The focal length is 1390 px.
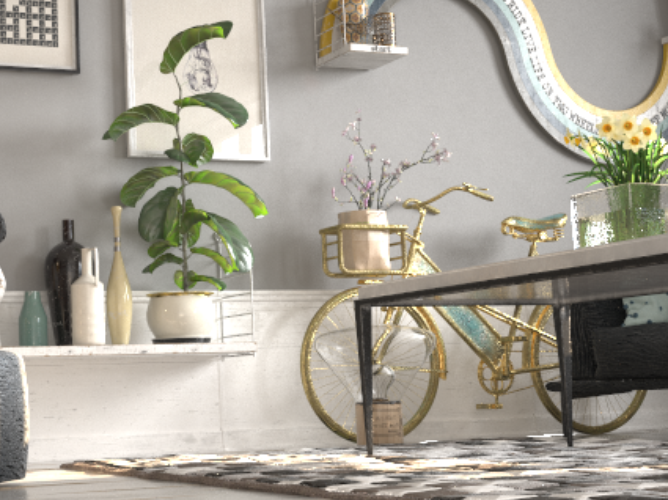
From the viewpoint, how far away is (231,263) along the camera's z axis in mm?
4870

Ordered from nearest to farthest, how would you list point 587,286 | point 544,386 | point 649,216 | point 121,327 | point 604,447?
1. point 649,216
2. point 587,286
3. point 604,447
4. point 121,327
5. point 544,386

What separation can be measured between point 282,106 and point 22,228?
1167mm

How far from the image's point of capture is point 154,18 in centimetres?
517

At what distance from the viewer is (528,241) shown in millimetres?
5720

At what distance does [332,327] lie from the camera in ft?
17.8

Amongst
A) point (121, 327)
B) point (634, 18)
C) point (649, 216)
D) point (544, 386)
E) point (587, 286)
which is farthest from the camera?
point (634, 18)

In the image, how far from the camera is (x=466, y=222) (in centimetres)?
578

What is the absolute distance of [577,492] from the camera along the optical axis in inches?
93.7

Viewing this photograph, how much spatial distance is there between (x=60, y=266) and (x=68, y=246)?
9 centimetres

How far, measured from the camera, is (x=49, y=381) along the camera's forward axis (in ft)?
15.9

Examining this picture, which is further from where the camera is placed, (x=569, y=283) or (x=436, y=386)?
(x=436, y=386)

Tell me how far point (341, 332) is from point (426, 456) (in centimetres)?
106

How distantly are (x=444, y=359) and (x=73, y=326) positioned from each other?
152 centimetres

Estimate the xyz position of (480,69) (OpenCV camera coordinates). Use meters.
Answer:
(0.60, -0.75, 5.89)

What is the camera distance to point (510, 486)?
2651mm

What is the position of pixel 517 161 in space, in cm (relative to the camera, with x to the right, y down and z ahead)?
(76, -37, 593)

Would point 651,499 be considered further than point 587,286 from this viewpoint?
No

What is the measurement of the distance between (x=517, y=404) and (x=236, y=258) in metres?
1.59

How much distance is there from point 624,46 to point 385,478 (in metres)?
3.77

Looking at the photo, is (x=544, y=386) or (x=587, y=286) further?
(x=544, y=386)

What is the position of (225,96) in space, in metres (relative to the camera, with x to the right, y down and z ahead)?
(-0.39, -0.55, 4.98)

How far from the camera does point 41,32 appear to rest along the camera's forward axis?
195 inches
